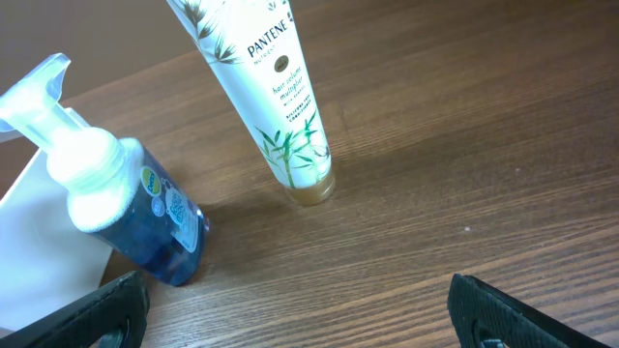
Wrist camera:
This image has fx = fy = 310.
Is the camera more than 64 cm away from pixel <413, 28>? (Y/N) N
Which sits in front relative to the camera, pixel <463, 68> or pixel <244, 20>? pixel <244, 20>
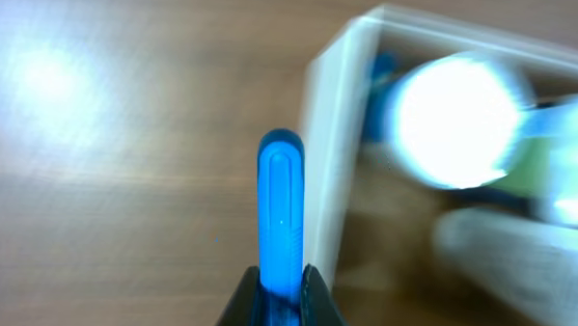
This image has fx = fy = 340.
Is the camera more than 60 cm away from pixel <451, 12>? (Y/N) N
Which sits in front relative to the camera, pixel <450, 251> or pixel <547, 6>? pixel <450, 251>
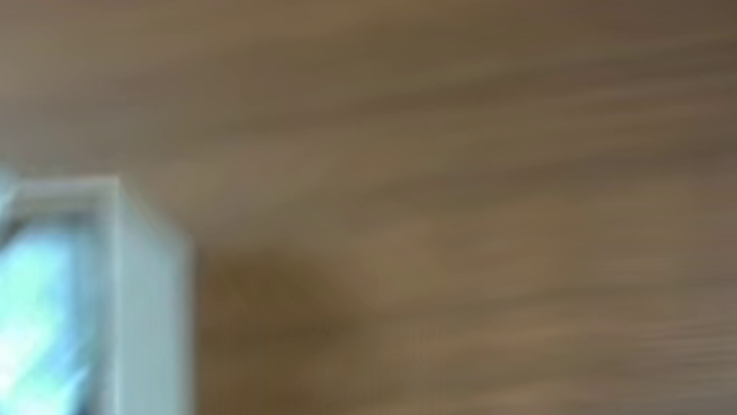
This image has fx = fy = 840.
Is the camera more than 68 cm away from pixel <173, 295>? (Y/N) N
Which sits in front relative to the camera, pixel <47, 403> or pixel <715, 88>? pixel <47, 403>
